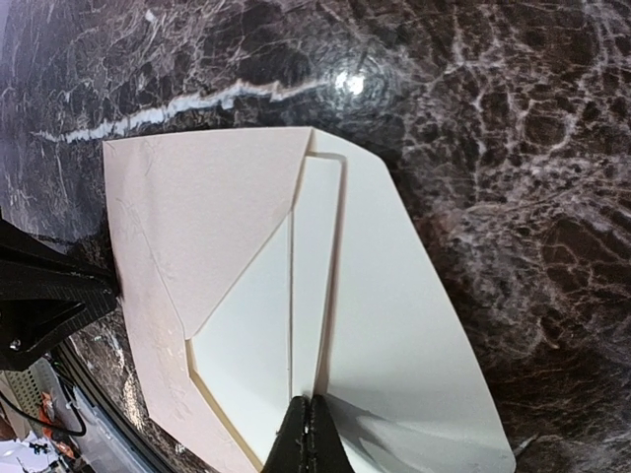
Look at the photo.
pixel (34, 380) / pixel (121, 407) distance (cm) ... 58.8
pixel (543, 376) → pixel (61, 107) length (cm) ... 24.9
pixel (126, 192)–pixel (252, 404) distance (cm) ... 9.6
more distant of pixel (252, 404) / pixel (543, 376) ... pixel (252, 404)
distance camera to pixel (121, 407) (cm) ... 20.7
